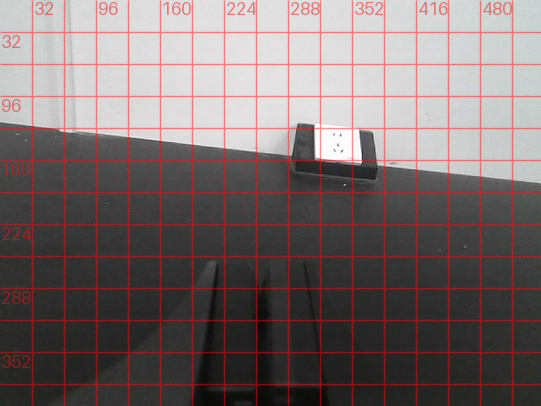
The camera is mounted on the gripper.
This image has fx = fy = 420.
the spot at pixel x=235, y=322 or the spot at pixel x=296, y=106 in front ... The spot at pixel x=235, y=322
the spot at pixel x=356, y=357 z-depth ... 8.1 cm
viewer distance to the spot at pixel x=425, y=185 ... 75.5 cm
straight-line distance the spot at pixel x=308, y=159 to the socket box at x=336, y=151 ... 5.4 cm
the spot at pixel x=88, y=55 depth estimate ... 74.9 cm
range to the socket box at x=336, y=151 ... 74.6 cm
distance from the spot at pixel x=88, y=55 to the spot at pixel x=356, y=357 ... 78.7 cm
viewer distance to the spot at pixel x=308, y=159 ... 73.6 cm
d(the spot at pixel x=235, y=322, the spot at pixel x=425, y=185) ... 73.0 cm
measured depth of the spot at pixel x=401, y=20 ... 72.4 cm
